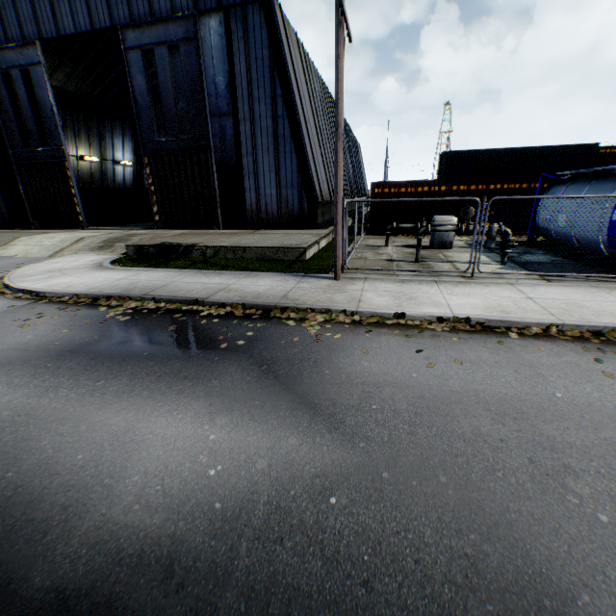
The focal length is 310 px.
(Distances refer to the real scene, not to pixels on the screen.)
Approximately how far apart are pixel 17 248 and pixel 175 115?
36.3 ft

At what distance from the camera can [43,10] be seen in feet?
56.5

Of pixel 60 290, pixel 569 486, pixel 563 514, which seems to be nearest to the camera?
pixel 563 514

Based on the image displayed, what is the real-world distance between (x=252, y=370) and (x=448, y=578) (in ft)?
10.9

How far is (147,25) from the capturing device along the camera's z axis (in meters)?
16.0

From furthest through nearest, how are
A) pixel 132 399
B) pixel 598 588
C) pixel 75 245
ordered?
pixel 75 245, pixel 132 399, pixel 598 588

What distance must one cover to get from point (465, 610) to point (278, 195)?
58.6 ft

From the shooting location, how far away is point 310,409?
3852 mm

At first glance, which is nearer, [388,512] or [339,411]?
[388,512]

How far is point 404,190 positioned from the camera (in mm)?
17203

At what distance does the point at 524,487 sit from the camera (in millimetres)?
2770

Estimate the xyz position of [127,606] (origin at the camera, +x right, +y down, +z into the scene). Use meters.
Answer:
(-1.18, 1.96, 2.02)

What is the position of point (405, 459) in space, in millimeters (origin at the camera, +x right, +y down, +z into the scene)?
(981, 1522, 3092)

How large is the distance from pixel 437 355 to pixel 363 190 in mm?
47536

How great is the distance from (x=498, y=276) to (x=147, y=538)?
975 cm

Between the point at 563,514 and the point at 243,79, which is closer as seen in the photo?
the point at 563,514

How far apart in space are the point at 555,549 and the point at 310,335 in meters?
4.23

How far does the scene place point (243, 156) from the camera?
17281 millimetres

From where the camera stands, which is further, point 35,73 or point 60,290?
point 35,73

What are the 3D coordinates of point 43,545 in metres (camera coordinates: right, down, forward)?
(-2.06, 1.85, 2.40)

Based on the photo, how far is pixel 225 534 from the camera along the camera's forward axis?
96.1 inches

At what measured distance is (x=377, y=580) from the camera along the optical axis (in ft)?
6.97

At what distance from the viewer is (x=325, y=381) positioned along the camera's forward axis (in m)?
4.42
